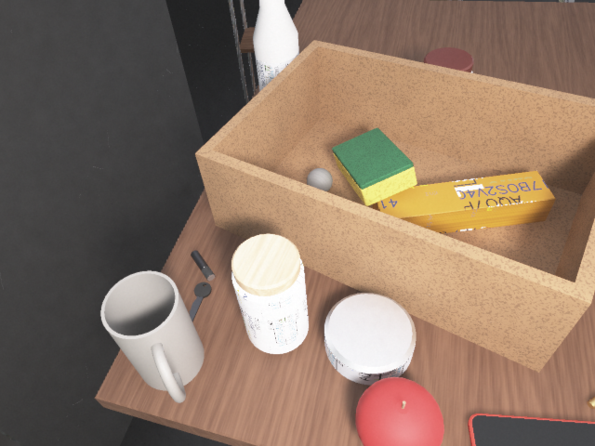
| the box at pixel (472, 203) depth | 543 mm |
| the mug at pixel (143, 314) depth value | 462 mm |
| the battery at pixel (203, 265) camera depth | 546 mm |
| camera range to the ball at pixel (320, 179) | 596 mm |
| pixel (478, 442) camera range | 411 mm |
